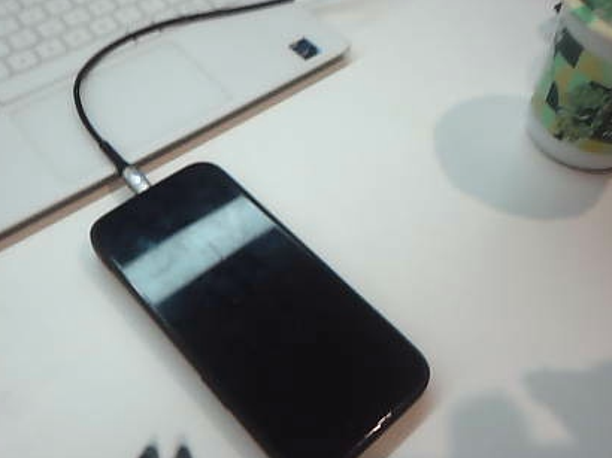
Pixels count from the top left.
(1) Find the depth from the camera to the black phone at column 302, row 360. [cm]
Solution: 29.4 cm
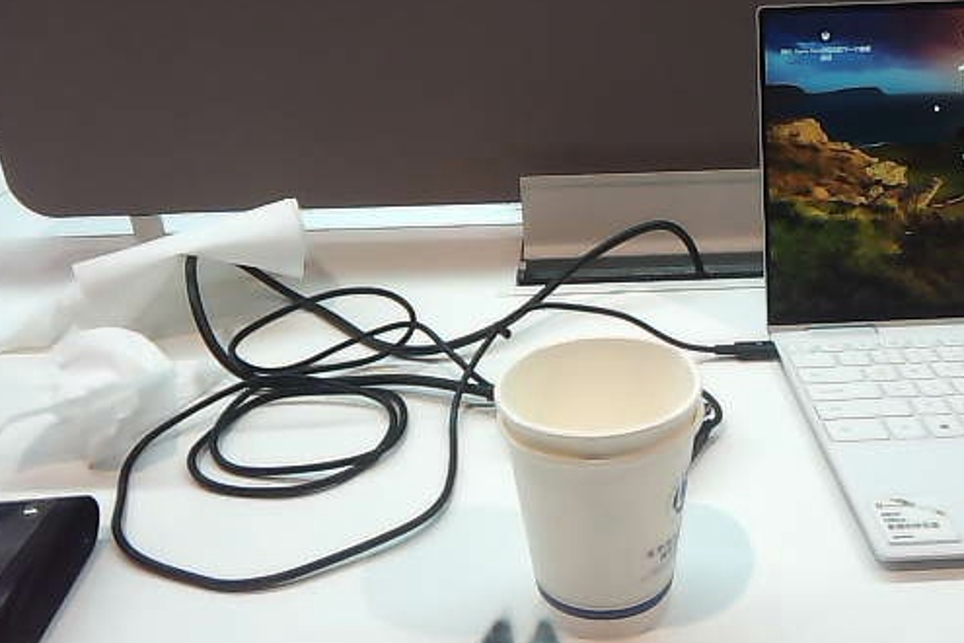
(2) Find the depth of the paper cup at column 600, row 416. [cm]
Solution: 34.5 cm
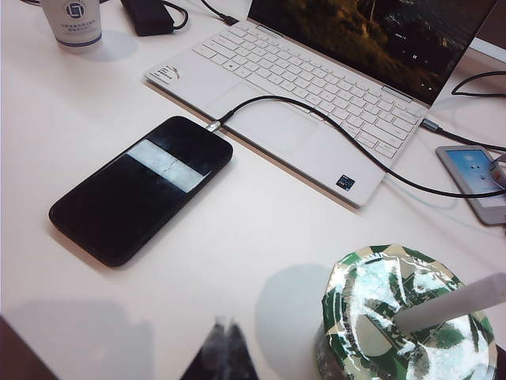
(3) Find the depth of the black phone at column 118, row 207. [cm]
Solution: 30.5 cm
